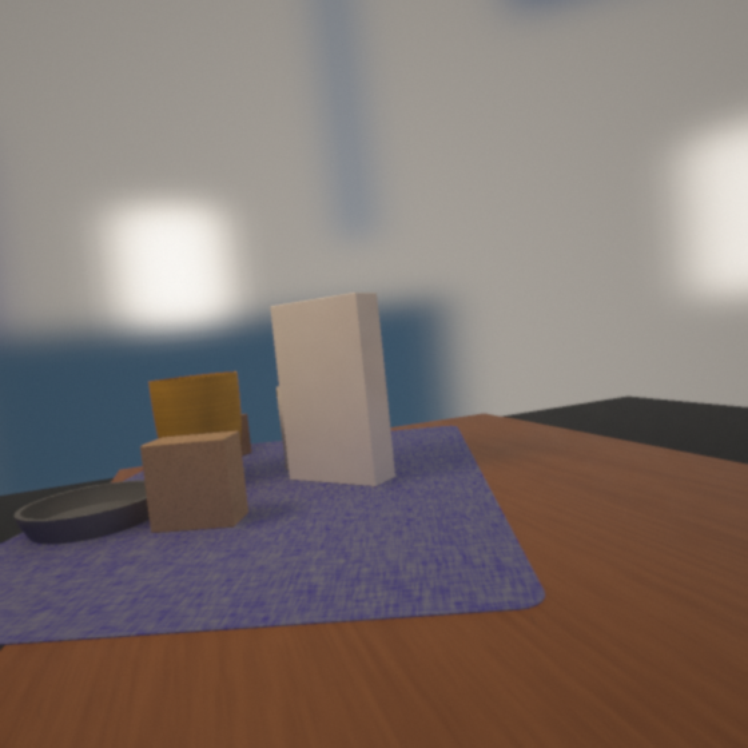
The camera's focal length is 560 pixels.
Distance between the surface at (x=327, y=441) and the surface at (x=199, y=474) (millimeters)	150
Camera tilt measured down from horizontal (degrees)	4
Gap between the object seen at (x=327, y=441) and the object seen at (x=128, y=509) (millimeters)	132
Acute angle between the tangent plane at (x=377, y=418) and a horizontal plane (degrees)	90
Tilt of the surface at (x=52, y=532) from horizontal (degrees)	68
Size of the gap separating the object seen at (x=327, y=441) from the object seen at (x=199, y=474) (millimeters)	103
